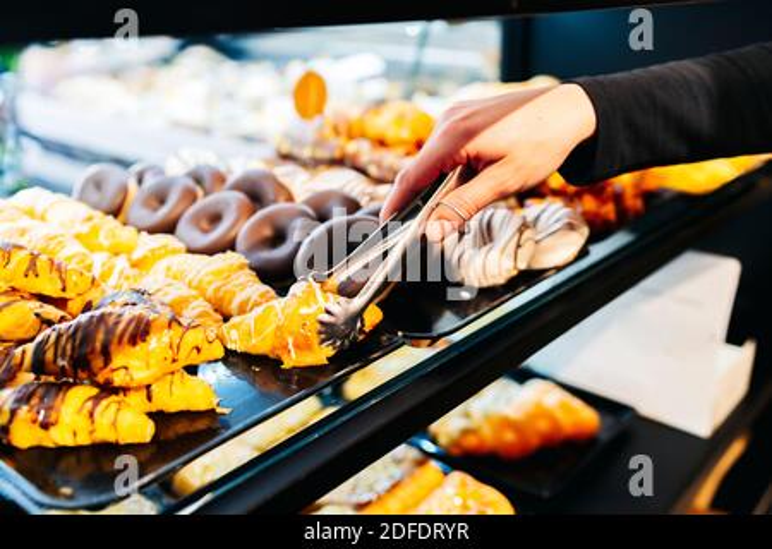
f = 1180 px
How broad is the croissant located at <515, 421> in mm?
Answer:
Probably around 75 mm.
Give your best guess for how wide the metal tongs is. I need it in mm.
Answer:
Probably around 36 mm.
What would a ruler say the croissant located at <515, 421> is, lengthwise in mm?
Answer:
Around 162 mm, longest side.
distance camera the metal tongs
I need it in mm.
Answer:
Roughly 806 mm.
